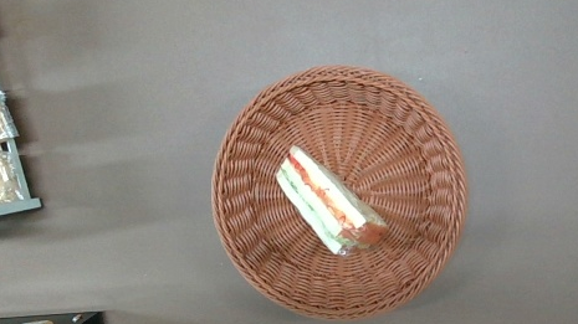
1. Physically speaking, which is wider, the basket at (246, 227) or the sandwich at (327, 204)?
The basket.
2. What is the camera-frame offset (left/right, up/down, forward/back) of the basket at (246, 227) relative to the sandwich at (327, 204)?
Left by 0.10 meters, down by 0.03 meters, forward by 0.08 meters.
